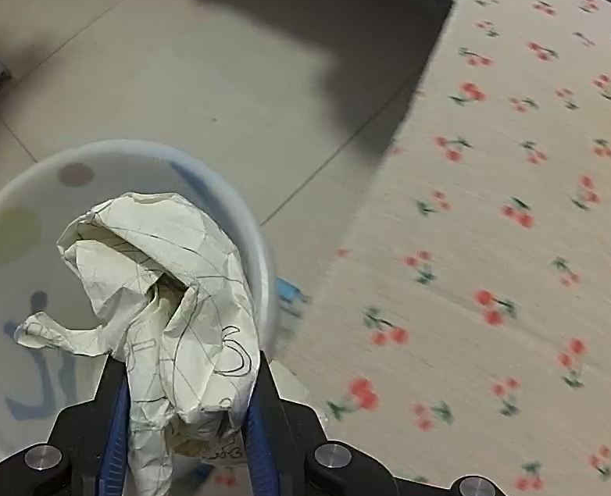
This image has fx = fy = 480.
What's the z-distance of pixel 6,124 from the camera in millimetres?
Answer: 707 mm
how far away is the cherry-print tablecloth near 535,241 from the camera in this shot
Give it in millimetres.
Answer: 193 mm
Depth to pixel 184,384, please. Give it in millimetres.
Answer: 101 mm
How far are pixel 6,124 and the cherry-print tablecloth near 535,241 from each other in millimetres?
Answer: 832 mm
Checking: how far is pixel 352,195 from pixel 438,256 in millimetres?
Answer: 386 mm
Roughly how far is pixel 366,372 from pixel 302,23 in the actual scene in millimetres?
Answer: 680 mm
